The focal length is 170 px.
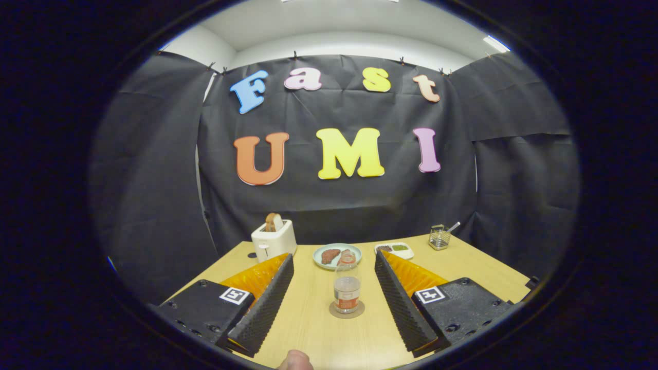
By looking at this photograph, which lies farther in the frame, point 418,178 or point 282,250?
point 418,178

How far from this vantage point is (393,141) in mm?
852

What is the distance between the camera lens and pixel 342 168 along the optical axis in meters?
0.834

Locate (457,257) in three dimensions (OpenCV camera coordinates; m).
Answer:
(0.491, 0.303, 0.488)

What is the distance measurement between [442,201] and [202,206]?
1.452 meters

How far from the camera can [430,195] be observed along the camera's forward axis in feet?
2.893

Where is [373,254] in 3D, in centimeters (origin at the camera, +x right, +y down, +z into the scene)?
(15.8, 28.8, 61.5)

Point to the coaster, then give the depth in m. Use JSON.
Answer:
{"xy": [333, 312], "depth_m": 0.306}

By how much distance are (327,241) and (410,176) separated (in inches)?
23.61

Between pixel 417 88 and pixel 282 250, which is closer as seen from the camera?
pixel 282 250

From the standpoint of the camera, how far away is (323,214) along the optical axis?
0.820m

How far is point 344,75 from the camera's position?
806mm

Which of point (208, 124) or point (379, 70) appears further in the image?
point (379, 70)

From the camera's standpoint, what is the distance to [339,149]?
828 mm

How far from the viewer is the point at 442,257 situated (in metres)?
0.515

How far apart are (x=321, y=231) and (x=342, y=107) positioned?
0.768 metres

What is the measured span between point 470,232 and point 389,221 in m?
0.726

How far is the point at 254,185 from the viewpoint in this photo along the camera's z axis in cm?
79.5
